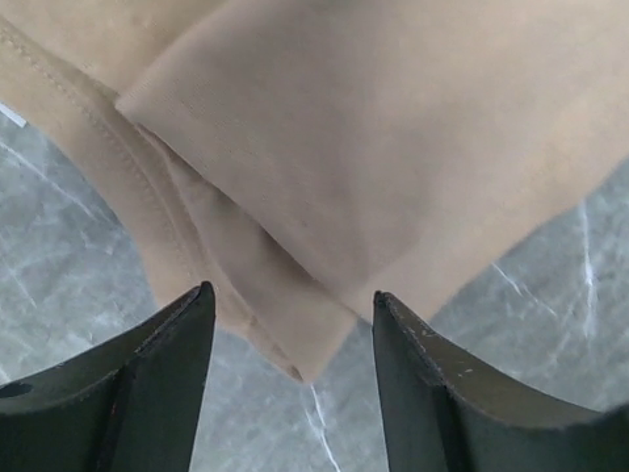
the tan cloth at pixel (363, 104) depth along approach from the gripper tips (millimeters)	53
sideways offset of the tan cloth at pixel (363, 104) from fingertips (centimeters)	2 right
